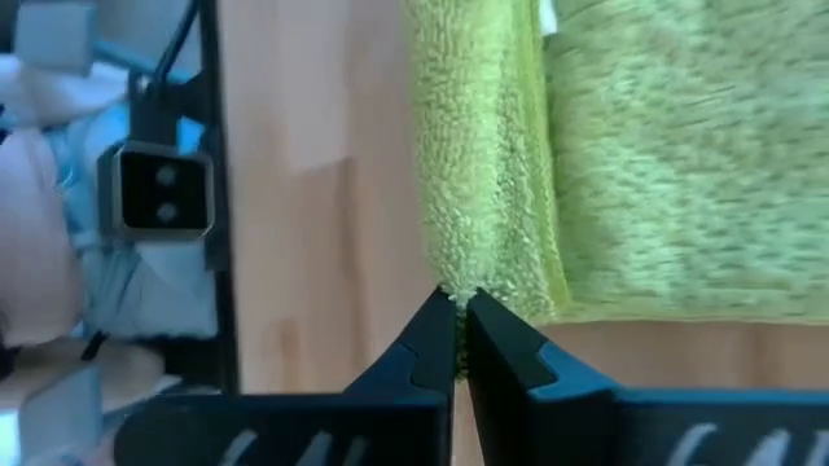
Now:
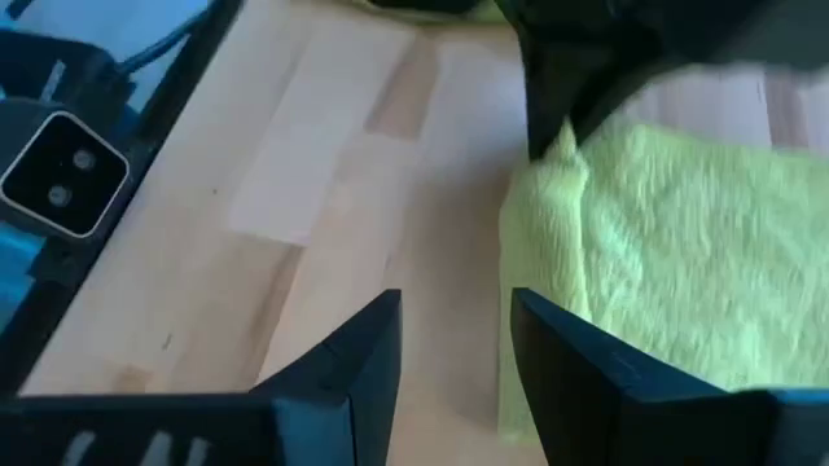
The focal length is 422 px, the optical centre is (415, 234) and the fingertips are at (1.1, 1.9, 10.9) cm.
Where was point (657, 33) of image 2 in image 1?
out of view
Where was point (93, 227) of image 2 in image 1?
[211, 219]
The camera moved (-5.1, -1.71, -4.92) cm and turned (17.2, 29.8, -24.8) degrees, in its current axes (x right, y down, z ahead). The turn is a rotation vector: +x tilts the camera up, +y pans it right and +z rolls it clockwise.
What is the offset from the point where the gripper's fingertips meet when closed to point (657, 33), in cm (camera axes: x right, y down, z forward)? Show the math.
Same point in image 1: out of view, so can't triangulate
Depth by eye ~ 12.2 cm
Right of the camera = (x - centre x) * depth / focal length = (657 - 415) * 12.2 / 422 = 7.0 cm
Down from the camera = (y - centre y) * depth / focal length = (33 - 234) * 12.2 / 422 = -5.8 cm
From the fingertips = (right, down, depth) - fingertips = (7.0, -5.8, 12.2) - (1.1, 1.9, 10.9) = (5.9, -7.7, 1.3) cm
Is that point where the fingertips would close? no
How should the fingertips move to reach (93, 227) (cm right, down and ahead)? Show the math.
Same point in image 1: (211, 219)
Lens distortion: small
Without the rotation = (211, 219) rotated by (-17.2, -29.8, 24.8) degrees = (-178, 174)
Disparity in x = -178 - 93 = -271 px
Pixels from centre = -178 - 415 = -593 px
Depth = (focal length * move right - pixels from centre * move ahead) / disparity = (422 * (-5.1) - (-593) * (-4.92)) / (-271) = (-2152.2 - 2917.56) / (-271) = -5069.76 / (-271) = 18.7 cm
Right of the camera ~ -14.5 cm
Down from the camera ~ -0.3 cm
From the fingertips = (right, down, depth) - fingertips = (-14.5, -0.3, 18.7) - (1.1, 1.9, 10.9) = (-15.6, -2.2, 7.8) cm
Is that point where the fingertips would close? no
